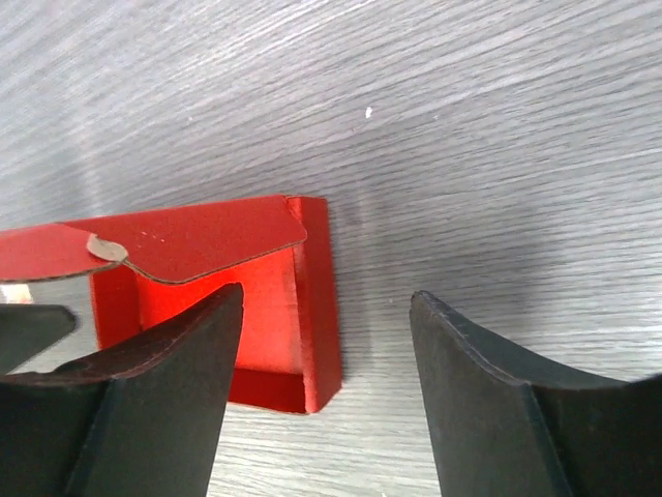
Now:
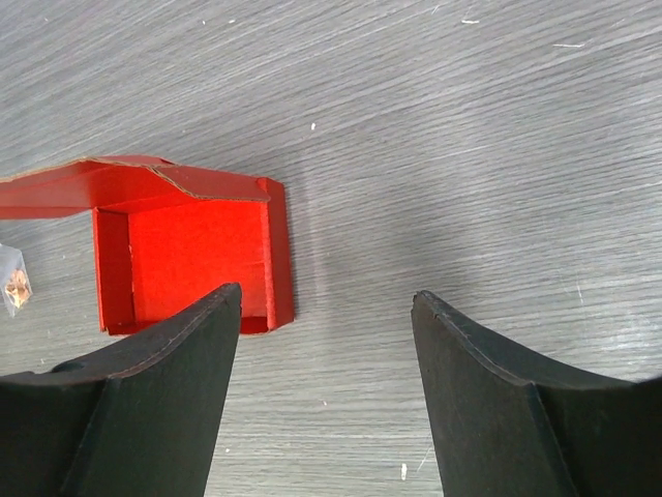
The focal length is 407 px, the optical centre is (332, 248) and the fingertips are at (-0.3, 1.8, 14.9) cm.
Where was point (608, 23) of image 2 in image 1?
out of view
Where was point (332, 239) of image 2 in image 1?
[397, 281]
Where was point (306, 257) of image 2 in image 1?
[359, 302]
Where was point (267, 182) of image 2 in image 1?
[301, 202]
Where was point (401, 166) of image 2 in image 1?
[509, 178]
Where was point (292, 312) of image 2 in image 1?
[339, 374]
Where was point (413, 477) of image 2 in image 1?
out of view
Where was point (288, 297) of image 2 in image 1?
[333, 355]
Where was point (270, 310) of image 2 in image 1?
[307, 370]
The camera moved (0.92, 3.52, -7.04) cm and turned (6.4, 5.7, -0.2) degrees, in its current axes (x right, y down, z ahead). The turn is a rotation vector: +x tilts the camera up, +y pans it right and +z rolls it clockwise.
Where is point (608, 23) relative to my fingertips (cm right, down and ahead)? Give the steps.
In image 1: out of view, so can't triangulate
Estimated depth: about 17.9 cm
Right of the camera: about 12.3 cm
Down from the camera: about -10.0 cm
From the fingertips = (right, down, depth) - fingertips = (12.3, -10.0, 17.9) - (-0.3, 1.8, 14.9) = (12.6, -11.8, 3.0) cm
Between the fingers? no
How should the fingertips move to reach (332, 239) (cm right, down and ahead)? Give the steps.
In image 1: (397, 281)
Lens distortion: small
Without the rotation = (397, 281) rotated by (-6.4, -5.7, 0.2) degrees = (356, 327)
Parallax in y = 327 - 239 = 88 px
Pixels from centre = 327 - 248 = 79 px
Depth = (focal length * move down - pixels from centre * move ahead) / parallax = (407 * 3.52 - 79 * (-7.04)) / 88 = (1432.64 - (-556.16)) / 88 = 1988.8 / 88 = 22.6 cm
Right of the camera = (x - centre x) * depth / focal length = (332 - 332) * 22.6 / 407 = 0.0 cm
Down from the camera = (y - centre y) * depth / focal length = (239 - 248) * 22.6 / 407 = -0.5 cm
From the fingertips = (right, down, depth) - fingertips = (0.0, -0.5, 22.6) - (-0.3, 1.8, 14.9) = (0.3, -2.3, 7.7) cm
Between the fingers? no
